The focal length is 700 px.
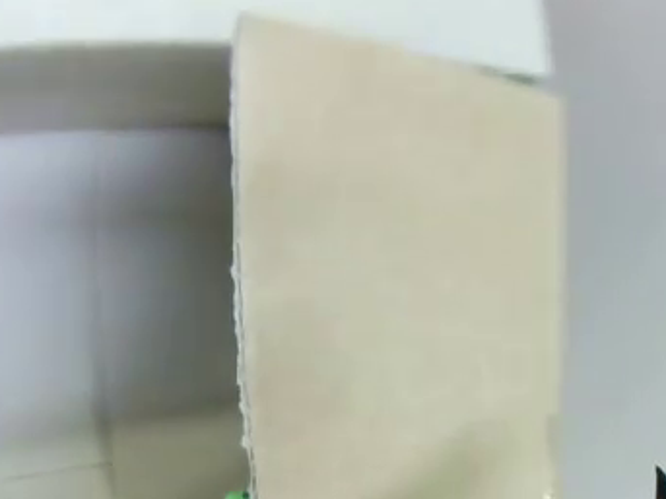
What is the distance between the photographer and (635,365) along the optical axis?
14.53 inches

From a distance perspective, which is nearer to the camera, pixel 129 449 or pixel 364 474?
pixel 364 474

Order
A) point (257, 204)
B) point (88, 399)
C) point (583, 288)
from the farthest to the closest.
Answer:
point (583, 288), point (88, 399), point (257, 204)

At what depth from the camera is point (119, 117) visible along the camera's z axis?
23.4 centimetres

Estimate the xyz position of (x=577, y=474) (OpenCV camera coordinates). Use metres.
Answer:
(0.131, 0.121, 0.352)

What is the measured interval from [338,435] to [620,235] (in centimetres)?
25.5

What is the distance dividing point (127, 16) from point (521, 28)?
0.375 ft

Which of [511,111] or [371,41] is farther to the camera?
[511,111]

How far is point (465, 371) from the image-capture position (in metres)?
0.19

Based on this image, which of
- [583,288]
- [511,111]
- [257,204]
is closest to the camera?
[257,204]

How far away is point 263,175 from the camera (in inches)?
6.11

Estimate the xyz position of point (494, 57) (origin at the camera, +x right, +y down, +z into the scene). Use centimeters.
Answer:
(4.5, -5.6, 19.7)

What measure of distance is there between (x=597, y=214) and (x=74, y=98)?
0.27 m

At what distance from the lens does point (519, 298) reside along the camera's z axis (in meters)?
0.20

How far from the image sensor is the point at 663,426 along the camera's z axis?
381 mm

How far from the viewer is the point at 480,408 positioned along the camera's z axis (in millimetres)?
193

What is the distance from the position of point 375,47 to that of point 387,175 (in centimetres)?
3.2

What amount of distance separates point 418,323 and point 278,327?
1.61 inches

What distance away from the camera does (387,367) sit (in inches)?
6.86

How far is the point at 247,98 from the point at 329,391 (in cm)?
7.0

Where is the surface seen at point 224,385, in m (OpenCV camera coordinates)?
(-0.043, 0.052, 0.269)

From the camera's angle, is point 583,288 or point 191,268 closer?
point 191,268

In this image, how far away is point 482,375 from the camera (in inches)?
7.61
